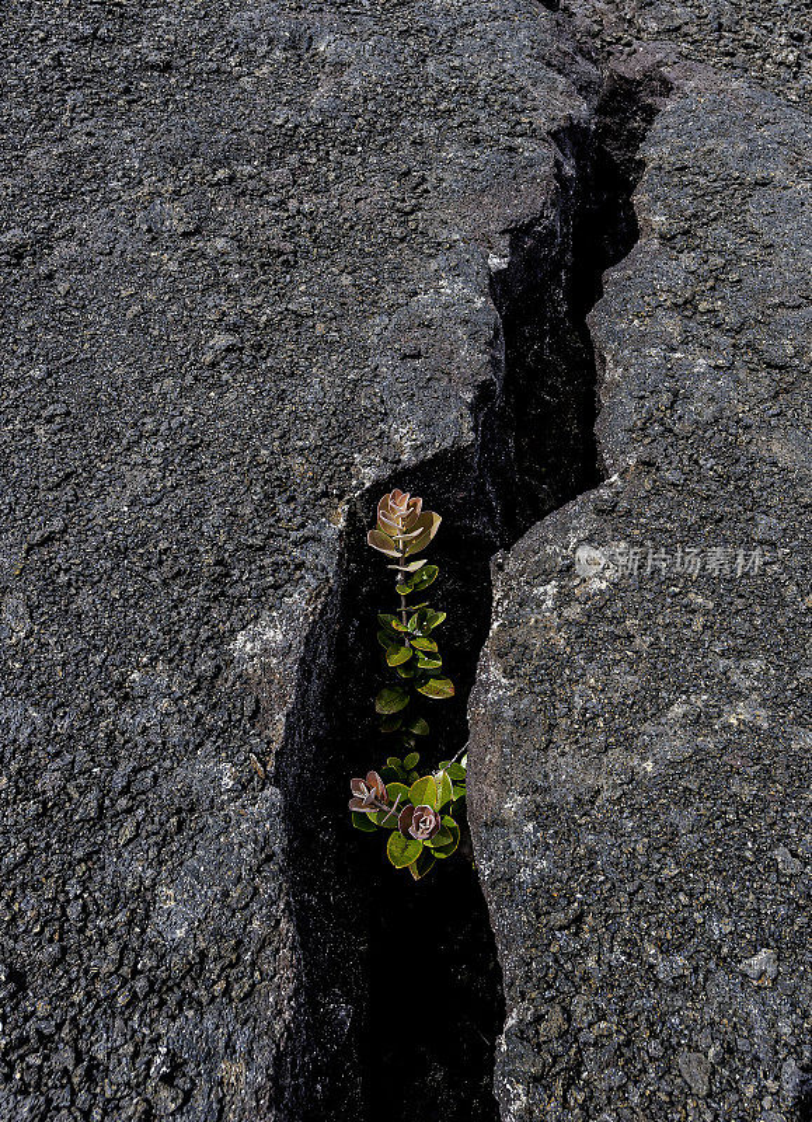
<question>Calculate the distance from the plant stem at <397, 582> to the plant growing in crack at <397, 700>.
A) 4.4 cm
B) 7.8 cm</question>
<answer>B</answer>
<question>Calculate the distance from point <327, 644> to point <396, 934>.
A) 19.5 cm
B) 9.8 cm</question>
<answer>A</answer>
<question>Calculate the distance from point <267, 609> to point <316, 448>.
A) 7.5 cm
B) 12.7 cm</question>
<answer>B</answer>
